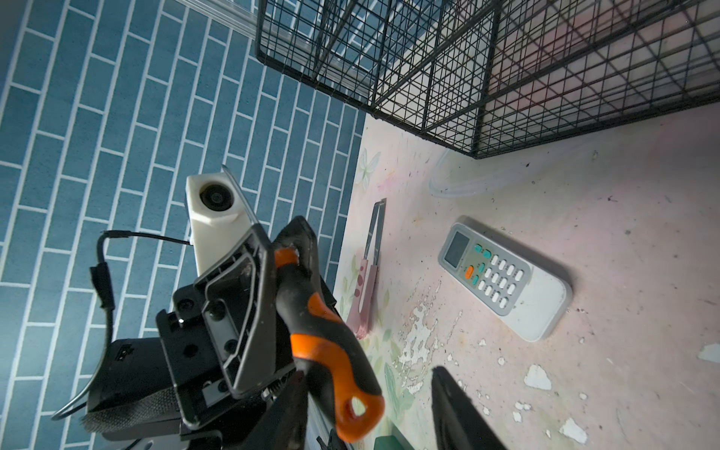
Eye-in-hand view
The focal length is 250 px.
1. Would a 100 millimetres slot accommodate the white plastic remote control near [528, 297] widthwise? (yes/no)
Yes
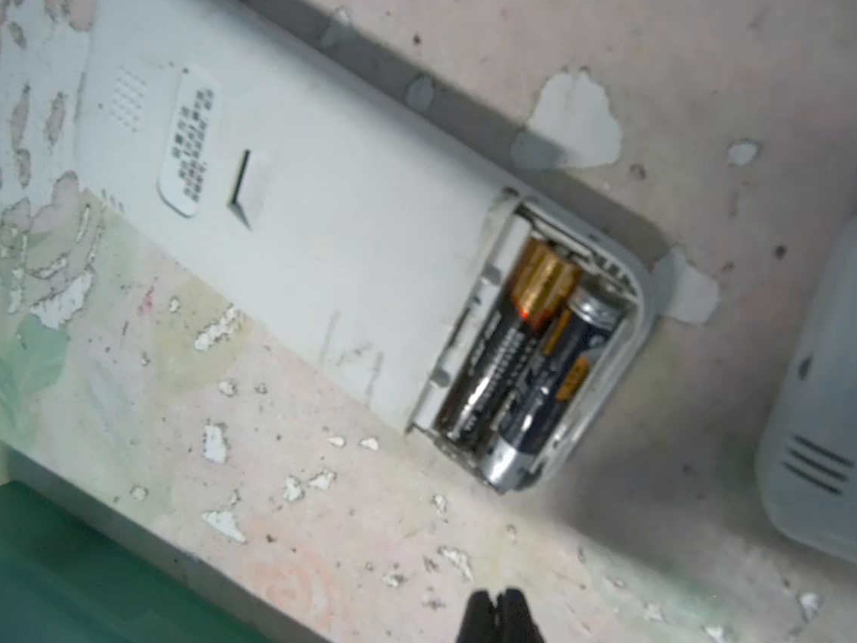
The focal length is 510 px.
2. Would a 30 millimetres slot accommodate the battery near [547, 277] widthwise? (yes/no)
Yes
